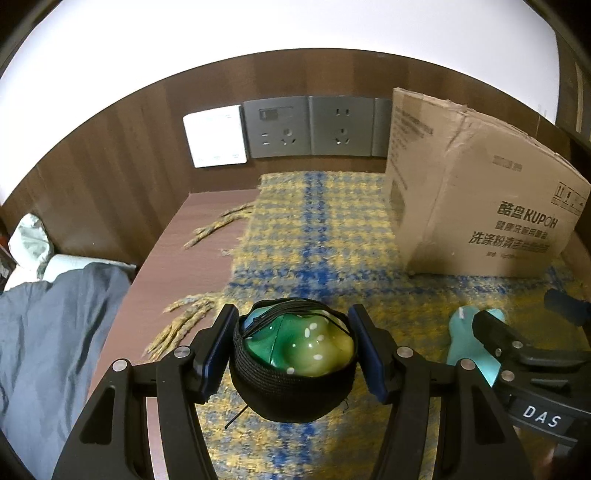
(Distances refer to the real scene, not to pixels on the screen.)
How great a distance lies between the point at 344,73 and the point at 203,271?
288 millimetres

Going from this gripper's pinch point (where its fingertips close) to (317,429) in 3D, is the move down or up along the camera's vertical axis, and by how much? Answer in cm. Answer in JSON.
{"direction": "down", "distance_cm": 8.1}

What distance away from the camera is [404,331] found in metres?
0.16

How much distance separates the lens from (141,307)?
0.664ft

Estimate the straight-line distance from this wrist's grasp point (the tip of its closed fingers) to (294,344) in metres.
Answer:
0.05

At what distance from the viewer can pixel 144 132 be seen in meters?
0.28

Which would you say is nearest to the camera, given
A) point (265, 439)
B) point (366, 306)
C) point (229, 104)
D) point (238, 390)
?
point (238, 390)

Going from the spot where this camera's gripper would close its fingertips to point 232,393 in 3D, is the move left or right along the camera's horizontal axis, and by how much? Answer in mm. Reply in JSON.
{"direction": "left", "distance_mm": 43}

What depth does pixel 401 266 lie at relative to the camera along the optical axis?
0.20 meters

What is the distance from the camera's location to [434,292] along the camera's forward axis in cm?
17.6

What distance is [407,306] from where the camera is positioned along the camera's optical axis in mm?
171

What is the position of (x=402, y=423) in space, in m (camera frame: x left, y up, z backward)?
(-0.029, -0.046, -0.042)

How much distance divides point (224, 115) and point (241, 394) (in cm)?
30.3

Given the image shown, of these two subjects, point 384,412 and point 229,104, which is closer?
point 384,412

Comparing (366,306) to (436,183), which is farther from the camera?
(366,306)

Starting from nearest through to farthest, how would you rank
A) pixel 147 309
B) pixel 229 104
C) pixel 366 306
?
1. pixel 366 306
2. pixel 147 309
3. pixel 229 104

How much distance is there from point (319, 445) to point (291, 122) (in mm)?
331

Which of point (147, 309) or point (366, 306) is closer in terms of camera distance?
point (366, 306)

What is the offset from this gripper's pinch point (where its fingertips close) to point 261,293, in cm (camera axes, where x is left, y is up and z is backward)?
(2.7, -0.2, -5.9)

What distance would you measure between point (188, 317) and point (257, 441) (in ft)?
0.41

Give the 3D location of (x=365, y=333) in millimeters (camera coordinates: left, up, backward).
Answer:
(-30, -34, -86)

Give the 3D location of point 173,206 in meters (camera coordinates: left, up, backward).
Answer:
(0.227, 0.085, -0.384)

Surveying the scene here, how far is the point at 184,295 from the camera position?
211mm

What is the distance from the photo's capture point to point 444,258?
17.1 centimetres

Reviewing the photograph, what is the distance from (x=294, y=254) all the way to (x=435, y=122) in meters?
0.17

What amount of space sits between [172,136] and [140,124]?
0.233 ft

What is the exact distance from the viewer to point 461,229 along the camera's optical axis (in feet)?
0.48
